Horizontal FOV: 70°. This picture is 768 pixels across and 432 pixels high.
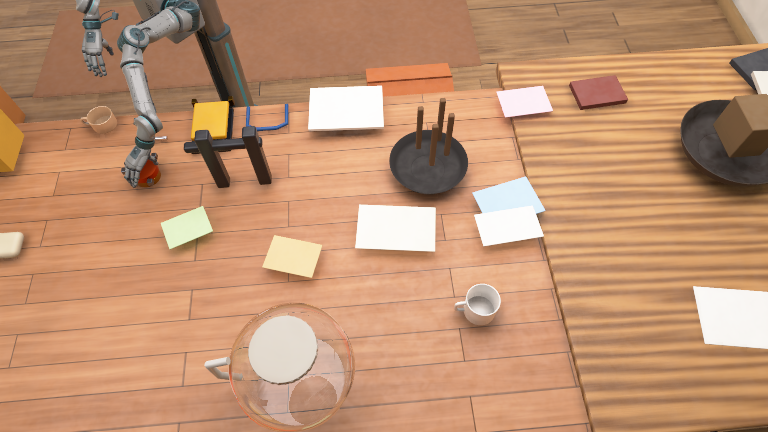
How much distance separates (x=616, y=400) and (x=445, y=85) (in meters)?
1.937

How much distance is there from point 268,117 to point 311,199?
45.4 cm

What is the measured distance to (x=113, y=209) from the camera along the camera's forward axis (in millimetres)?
2080

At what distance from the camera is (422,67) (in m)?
3.185

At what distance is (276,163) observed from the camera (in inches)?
85.73

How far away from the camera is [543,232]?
198.4 centimetres

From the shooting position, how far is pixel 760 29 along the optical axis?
3.430 meters

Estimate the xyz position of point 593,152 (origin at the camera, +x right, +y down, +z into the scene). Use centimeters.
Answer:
(82.0, -24.8, 215.9)

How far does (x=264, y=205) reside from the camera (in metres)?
2.080

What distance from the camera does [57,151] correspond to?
2.222m

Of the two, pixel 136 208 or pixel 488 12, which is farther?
pixel 488 12

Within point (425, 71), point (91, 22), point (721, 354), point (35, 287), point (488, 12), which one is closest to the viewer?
point (721, 354)

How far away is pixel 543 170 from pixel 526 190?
139mm

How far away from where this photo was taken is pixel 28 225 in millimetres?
2050

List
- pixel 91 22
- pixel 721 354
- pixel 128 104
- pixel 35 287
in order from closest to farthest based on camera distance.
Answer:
pixel 721 354 → pixel 35 287 → pixel 91 22 → pixel 128 104

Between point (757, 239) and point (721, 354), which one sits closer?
point (721, 354)

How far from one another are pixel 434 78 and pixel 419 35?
0.691 m

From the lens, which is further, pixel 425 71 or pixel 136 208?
pixel 425 71

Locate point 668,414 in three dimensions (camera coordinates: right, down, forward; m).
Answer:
(0.857, 0.598, 1.663)

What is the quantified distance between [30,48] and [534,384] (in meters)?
3.761

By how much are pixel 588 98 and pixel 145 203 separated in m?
1.806

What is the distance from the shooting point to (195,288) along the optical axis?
1913 mm

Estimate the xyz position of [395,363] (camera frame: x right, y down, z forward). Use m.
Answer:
(0.037, 0.474, 1.772)
